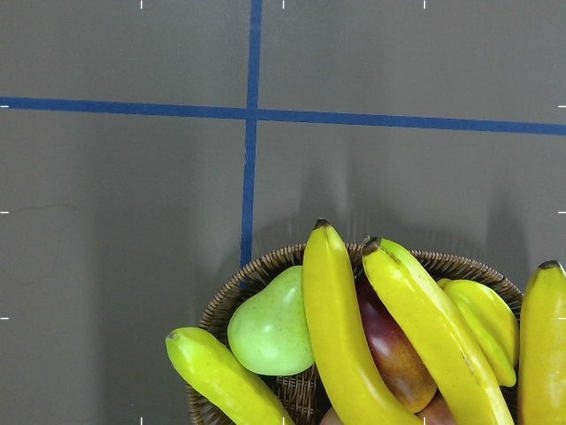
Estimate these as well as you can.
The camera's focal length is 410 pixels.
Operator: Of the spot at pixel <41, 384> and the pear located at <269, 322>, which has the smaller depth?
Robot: pear located at <269, 322>
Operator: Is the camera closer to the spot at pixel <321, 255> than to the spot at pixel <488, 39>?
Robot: Yep.
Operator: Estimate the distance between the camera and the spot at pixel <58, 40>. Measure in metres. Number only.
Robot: 0.367
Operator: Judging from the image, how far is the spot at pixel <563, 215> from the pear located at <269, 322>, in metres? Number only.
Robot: 0.306
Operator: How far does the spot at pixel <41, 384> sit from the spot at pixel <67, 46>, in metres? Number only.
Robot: 0.309
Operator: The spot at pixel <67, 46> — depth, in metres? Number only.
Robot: 0.367
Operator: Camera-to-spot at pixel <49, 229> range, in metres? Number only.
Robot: 0.371
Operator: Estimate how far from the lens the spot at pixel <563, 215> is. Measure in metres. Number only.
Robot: 0.396
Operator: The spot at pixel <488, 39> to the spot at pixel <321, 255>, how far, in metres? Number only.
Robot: 0.272
